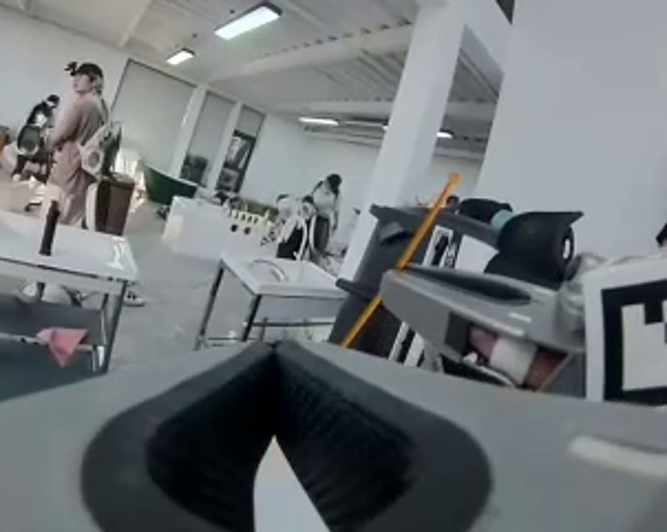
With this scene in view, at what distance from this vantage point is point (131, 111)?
166.30 inches

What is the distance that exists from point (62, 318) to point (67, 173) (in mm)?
1178

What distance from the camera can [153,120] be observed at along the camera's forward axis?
176.22 inches

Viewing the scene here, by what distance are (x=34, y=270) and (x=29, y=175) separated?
4.47m

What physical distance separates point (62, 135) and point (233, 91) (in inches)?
148.16

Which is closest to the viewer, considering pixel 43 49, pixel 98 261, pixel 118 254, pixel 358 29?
pixel 98 261

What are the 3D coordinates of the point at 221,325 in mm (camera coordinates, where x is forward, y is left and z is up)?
(2494, 834, -477)

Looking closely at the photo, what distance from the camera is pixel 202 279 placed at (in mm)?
3393

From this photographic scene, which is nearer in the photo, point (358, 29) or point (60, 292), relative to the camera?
point (60, 292)

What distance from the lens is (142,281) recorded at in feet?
9.03

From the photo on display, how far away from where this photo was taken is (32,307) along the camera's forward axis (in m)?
1.14

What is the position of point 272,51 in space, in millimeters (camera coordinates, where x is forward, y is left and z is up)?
(3771, 748, 2829)

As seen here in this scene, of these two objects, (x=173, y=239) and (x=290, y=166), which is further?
(x=290, y=166)

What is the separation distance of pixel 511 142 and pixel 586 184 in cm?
62.7

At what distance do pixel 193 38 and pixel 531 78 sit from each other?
4325mm

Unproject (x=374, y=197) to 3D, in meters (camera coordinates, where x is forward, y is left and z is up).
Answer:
(1.976, -0.250, 0.402)

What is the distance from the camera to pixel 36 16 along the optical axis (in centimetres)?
278.4

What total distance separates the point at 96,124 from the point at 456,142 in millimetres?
4871

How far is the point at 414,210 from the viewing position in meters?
1.36

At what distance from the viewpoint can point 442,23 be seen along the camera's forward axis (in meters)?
1.69

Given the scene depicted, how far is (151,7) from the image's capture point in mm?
2934

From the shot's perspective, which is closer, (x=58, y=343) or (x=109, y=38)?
(x=58, y=343)

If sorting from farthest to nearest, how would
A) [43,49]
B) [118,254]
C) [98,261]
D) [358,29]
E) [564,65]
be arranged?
[43,49] → [358,29] → [564,65] → [118,254] → [98,261]
